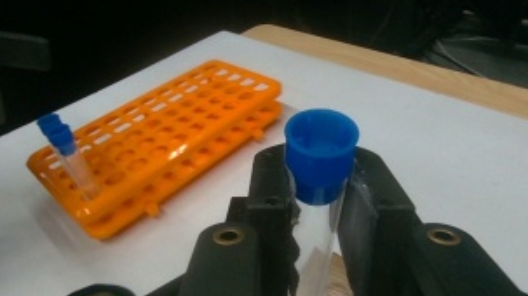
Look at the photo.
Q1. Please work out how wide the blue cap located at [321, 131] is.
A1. ~12 millimetres.

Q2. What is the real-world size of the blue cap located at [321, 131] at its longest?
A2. ~19 millimetres.

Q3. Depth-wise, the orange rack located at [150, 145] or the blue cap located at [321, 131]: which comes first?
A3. The blue cap.

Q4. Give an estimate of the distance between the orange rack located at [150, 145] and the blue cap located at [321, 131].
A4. ~306 millimetres.

